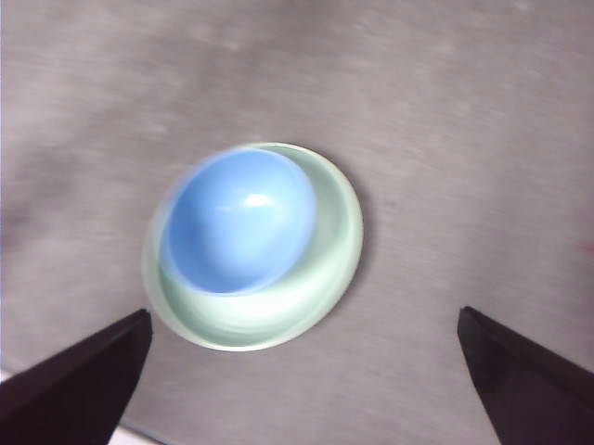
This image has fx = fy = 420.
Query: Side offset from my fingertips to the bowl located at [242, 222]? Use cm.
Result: 6.2 cm to the left
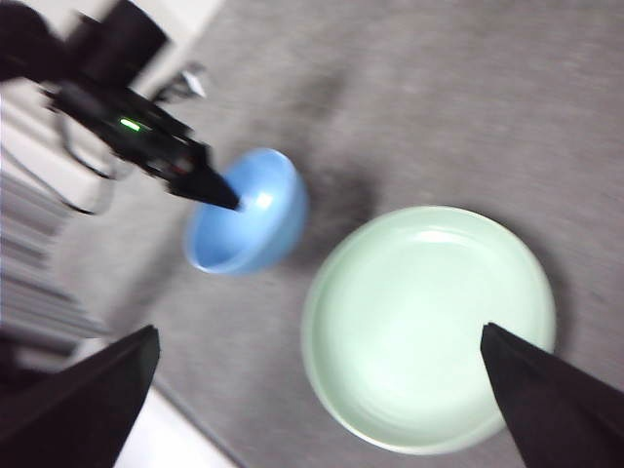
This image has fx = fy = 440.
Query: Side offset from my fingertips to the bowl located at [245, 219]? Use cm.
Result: 8.3 cm to the left
